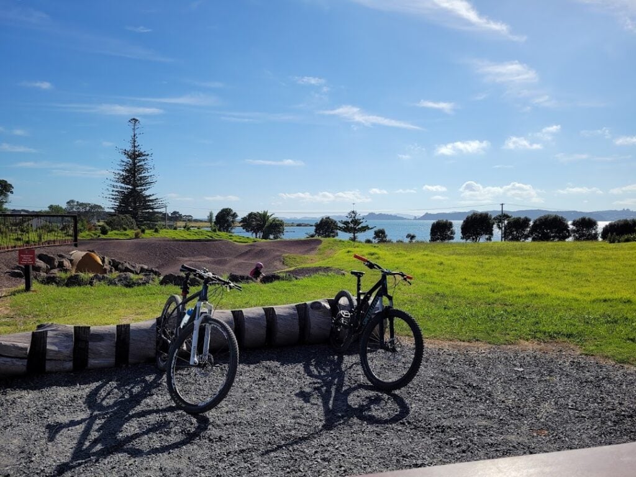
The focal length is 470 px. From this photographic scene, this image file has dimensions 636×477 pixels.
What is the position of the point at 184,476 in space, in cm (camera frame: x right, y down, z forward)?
(-83, 148, 292)

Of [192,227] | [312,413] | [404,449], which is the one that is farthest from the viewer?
[192,227]

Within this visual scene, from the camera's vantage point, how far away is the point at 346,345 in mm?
5398

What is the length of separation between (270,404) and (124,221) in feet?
105

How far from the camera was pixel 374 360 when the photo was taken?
16.2 ft

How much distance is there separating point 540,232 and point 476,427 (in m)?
34.4

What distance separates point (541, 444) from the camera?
329 centimetres

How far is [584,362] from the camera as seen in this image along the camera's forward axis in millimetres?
5297

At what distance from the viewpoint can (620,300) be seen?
30.4 feet

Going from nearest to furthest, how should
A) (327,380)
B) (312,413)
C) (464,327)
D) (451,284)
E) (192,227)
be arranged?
(312,413), (327,380), (464,327), (451,284), (192,227)

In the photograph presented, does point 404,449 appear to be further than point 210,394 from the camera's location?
No

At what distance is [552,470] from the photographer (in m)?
2.72

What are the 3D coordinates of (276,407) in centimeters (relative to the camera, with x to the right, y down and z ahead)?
(-36, 144, 400)

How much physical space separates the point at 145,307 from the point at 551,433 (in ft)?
22.1

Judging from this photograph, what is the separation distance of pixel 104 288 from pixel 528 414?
9417 millimetres

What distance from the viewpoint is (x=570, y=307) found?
8664 mm

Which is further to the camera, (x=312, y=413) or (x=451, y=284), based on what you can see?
(x=451, y=284)

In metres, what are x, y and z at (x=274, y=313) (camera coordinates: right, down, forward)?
(-0.54, 0.92, 5.76)

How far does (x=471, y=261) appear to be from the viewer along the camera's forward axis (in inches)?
674

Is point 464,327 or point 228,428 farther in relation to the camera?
point 464,327

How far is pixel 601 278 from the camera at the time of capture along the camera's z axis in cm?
1271

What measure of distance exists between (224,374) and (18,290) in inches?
320

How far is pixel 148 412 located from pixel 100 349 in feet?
4.45
